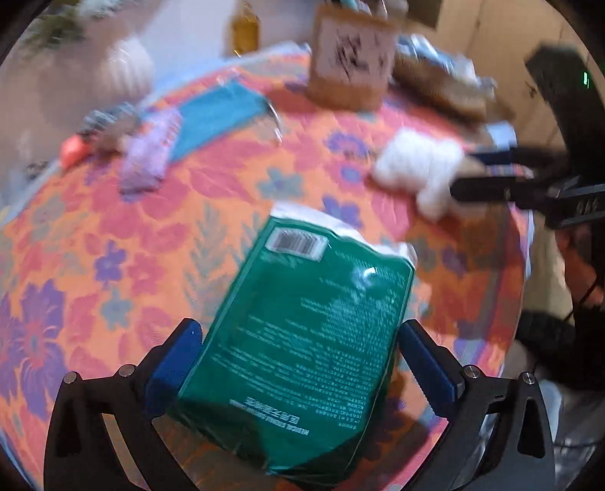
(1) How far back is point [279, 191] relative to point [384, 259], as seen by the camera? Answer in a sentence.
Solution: Behind point [384, 259], at a greater camera distance, sits point [279, 191], by 3.8cm.
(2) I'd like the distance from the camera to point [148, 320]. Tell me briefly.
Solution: Point [148, 320] lies at roughly 10.6cm from the camera.
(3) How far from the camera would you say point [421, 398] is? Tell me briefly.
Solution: The camera depth at point [421, 398] is 9.4cm.
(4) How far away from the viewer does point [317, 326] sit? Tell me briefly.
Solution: Looking through the camera, point [317, 326] is about 10.1cm away.
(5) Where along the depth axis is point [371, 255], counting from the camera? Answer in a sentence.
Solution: Relative to the camera, point [371, 255] sits at a depth of 12.0cm.
